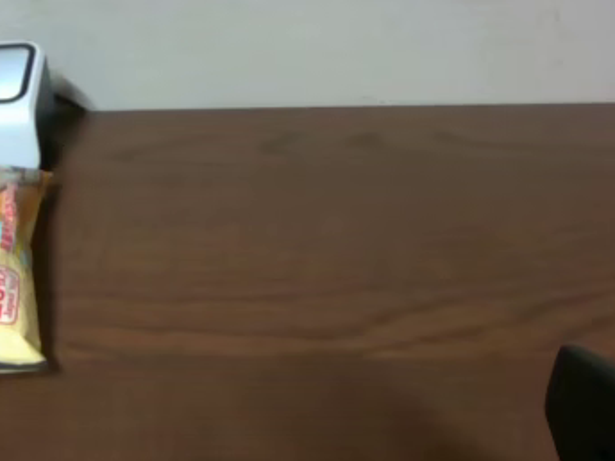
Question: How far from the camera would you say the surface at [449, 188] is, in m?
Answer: 0.474 meters

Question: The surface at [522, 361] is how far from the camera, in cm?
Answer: 32.3 centimeters

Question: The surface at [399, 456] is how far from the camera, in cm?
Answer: 27.2 centimeters

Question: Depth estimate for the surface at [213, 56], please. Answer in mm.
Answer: 574 millimeters

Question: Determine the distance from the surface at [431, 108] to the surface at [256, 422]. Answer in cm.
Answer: 42.4 centimeters

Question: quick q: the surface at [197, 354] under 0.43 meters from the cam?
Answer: yes

